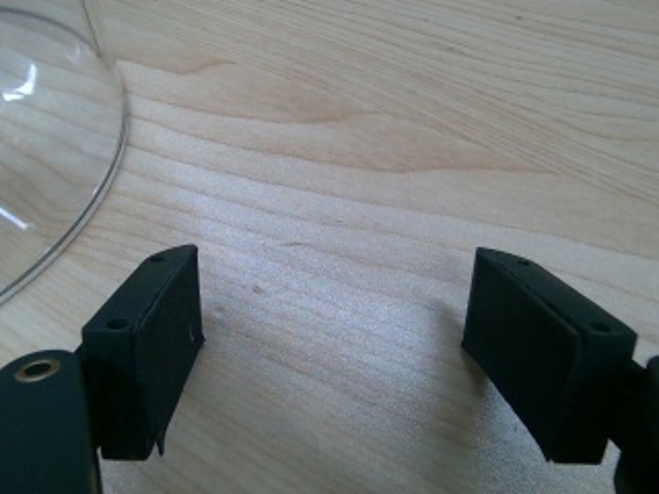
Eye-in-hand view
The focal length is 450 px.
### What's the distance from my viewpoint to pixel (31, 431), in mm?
47 millimeters

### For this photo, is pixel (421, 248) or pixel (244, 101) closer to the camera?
pixel (421, 248)

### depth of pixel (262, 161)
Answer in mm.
130 millimeters

